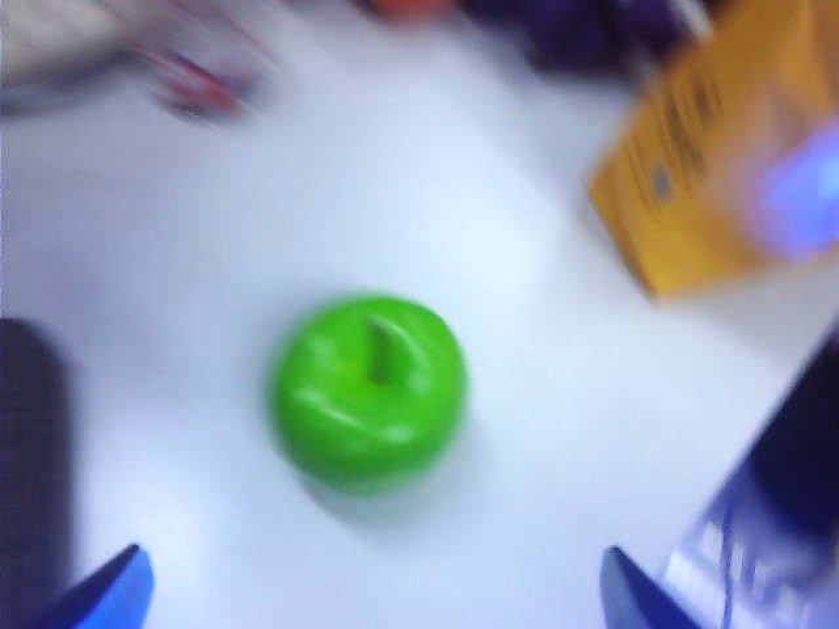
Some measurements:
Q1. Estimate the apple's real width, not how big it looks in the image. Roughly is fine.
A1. 0.08 meters.

